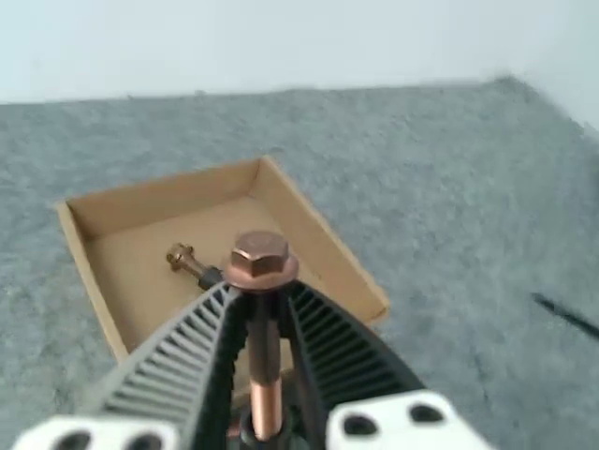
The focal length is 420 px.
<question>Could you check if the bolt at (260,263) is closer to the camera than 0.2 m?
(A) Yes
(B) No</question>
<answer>(A) Yes</answer>
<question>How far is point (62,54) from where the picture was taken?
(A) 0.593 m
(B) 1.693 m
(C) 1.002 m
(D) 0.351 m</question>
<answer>(D) 0.351 m</answer>
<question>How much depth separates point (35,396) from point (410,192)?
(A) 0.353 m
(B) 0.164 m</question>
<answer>(B) 0.164 m</answer>
